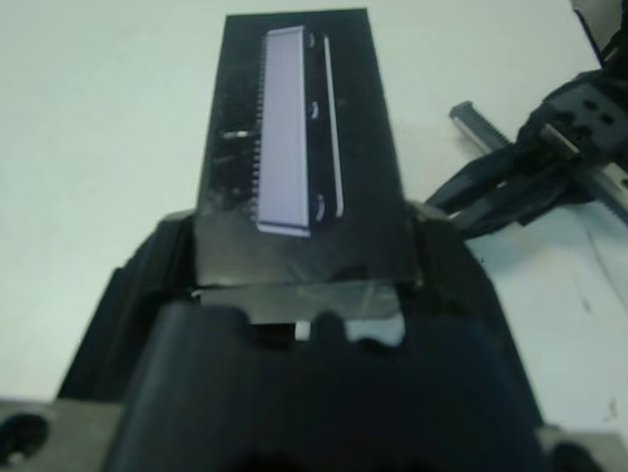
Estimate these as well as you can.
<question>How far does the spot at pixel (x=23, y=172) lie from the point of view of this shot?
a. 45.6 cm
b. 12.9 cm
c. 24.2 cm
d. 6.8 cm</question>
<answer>c.</answer>
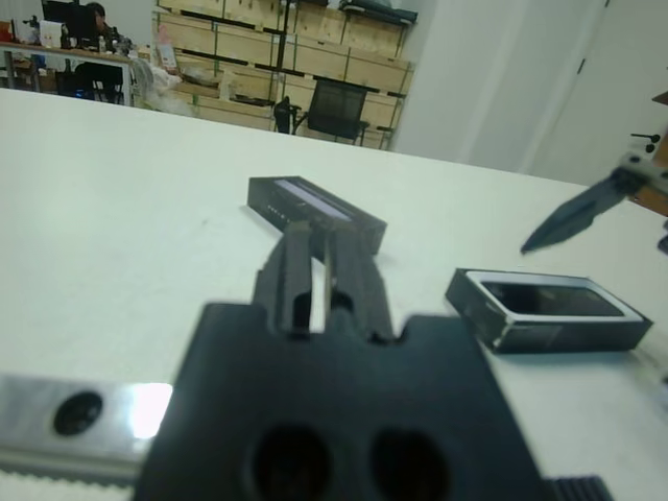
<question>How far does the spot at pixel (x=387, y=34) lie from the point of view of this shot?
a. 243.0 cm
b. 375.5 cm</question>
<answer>a.</answer>
